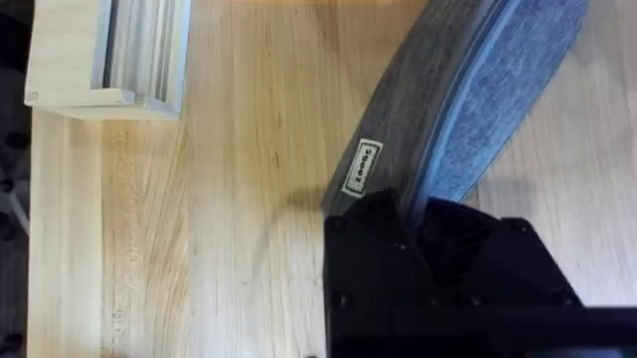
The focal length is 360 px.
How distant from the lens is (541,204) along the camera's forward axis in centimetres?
24.0

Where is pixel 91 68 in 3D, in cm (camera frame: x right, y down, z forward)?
(-17.4, -8.9, 28.1)

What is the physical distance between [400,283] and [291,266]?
0.186 meters

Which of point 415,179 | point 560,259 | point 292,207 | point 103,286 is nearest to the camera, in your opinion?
point 415,179

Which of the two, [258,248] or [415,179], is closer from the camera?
[415,179]

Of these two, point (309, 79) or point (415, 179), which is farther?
point (309, 79)

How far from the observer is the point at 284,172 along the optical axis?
0.959ft

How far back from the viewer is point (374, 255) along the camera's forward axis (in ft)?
0.394

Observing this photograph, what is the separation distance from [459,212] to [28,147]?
6.859 ft

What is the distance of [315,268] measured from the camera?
278 millimetres

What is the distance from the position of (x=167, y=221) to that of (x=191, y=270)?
49mm

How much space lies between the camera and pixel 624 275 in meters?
0.224

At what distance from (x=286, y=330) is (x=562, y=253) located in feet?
0.658

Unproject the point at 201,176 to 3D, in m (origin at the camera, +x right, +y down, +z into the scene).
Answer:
(-0.098, -0.005, 0.314)

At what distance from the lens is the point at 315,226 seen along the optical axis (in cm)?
28.1

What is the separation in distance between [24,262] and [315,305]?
1.933 m

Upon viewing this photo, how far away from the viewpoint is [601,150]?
0.765ft

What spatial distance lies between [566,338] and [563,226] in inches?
7.19

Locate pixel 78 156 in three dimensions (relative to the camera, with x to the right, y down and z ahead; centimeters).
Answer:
(-23.2, -2.6, 35.5)

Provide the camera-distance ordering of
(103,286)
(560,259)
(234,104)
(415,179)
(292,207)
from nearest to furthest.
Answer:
(415,179), (560,259), (292,207), (234,104), (103,286)

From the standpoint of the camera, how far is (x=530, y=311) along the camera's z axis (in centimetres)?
8.9

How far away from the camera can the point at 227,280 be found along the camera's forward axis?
0.979 ft
